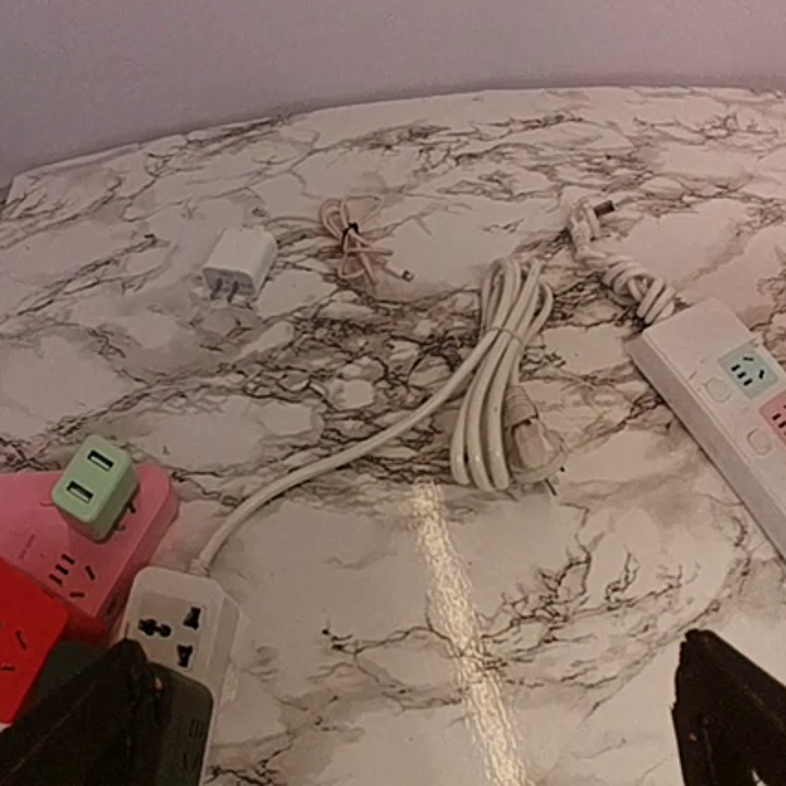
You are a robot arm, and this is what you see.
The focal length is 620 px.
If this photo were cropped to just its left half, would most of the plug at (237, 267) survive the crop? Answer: yes
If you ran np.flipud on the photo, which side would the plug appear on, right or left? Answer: left
